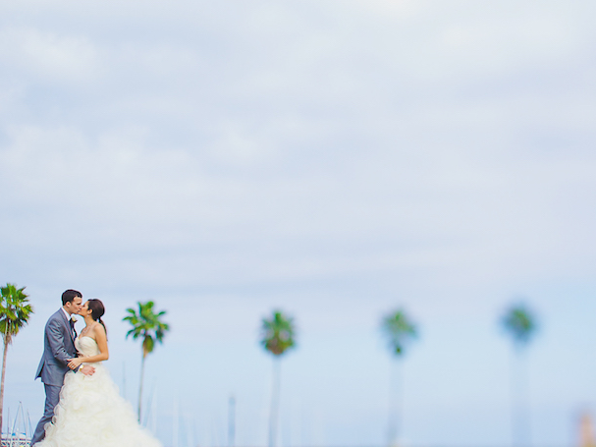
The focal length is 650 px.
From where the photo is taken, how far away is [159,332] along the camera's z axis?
3650 centimetres

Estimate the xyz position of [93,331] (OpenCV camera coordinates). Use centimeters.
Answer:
(-437, 232, 1376)

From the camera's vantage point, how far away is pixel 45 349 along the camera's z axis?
43.0ft

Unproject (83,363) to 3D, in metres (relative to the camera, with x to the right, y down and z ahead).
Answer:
(-4.47, 2.91, 13.43)

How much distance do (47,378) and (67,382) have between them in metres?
0.42

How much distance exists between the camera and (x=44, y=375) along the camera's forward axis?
13.1 m

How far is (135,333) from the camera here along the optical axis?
2454 centimetres

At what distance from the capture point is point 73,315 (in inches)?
525

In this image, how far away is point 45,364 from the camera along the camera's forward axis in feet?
42.9

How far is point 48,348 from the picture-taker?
13068 mm

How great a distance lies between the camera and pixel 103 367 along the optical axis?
14.0 meters

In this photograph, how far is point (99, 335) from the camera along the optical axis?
45.0 feet

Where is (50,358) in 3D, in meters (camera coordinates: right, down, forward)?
(-5.05, 2.75, 13.09)
